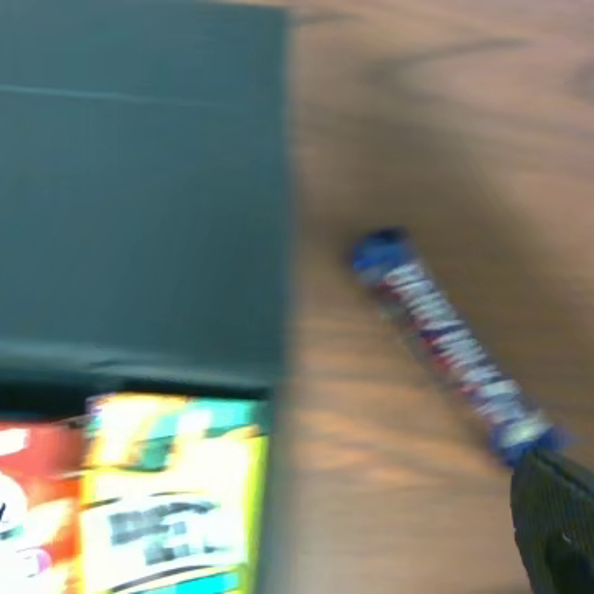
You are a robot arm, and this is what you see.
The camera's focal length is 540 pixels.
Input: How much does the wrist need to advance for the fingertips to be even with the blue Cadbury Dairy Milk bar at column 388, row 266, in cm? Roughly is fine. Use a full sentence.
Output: In the pointing direction, the distance still to close between the jaws and the blue Cadbury Dairy Milk bar at column 388, row 266 is 20 centimeters.
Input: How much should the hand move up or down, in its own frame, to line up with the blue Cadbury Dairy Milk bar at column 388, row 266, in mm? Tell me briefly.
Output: Go 34 millimeters down.
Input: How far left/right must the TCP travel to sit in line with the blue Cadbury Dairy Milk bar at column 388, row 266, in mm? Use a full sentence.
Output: The lateral offset of the blue Cadbury Dairy Milk bar at column 388, row 266 from the gripper fingertips is 77 millimeters to the right.
